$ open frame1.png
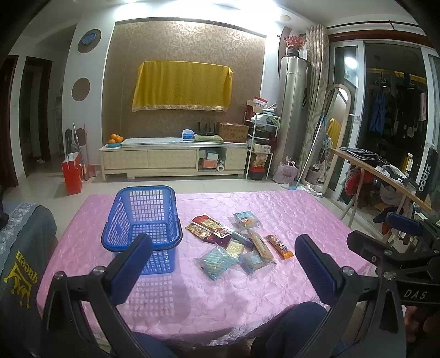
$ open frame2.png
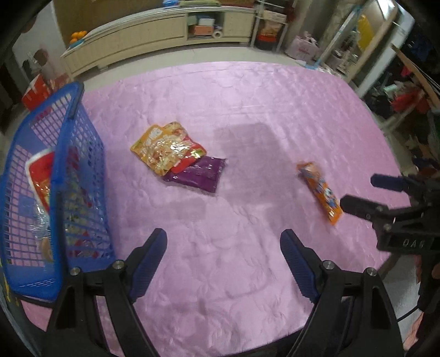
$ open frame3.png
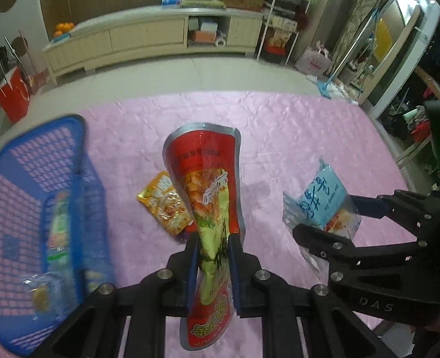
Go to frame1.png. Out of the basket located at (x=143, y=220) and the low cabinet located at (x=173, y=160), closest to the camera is the basket.
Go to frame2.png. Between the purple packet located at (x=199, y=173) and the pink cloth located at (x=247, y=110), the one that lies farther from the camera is the pink cloth.
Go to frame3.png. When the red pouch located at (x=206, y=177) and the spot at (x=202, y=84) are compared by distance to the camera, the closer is the red pouch located at (x=206, y=177).
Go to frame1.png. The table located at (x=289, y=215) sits 0.65 m from the camera.
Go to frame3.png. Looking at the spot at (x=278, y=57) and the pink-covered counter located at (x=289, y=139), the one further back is the spot at (x=278, y=57).
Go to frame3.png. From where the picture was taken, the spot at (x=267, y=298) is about 0.06 m away.
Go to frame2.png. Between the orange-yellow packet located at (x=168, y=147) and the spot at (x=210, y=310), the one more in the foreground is the spot at (x=210, y=310).
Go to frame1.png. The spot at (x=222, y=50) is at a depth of 1.61 m.
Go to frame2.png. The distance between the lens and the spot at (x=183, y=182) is 0.22 m.
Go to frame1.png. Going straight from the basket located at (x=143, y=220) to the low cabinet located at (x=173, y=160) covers 1.30 m.
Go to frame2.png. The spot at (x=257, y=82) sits 0.32 m from the camera.
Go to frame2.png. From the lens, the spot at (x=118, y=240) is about 0.19 m away.
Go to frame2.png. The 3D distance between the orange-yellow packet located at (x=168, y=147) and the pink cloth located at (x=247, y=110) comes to 0.16 m.
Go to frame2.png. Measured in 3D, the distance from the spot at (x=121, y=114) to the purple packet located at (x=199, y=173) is 0.20 m.
